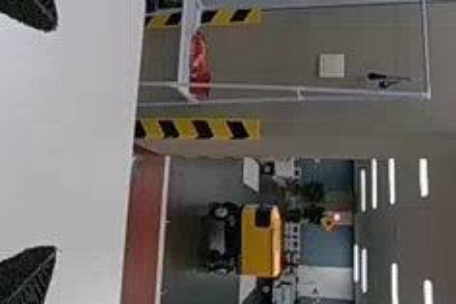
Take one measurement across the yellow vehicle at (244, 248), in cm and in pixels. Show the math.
Real size ≈ 72.0 cm
Endpoints: (242, 273), (249, 206)
Apparent size = √((249 − 242)² + (273 − 206)²) = 67 px
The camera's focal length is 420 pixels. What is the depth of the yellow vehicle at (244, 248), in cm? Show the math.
Depth = focal length × real size ÷ apparent size = 420 × 72.0 ÷ 67 = 451.3 cm
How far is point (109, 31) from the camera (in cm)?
54.1
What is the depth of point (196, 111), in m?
2.260
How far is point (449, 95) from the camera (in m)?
1.999
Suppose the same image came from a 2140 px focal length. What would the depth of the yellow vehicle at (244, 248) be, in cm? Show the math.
Depth = focal length × real size ÷ apparent size = 2140 × 72.0 ÷ 67 = 2299.7 cm
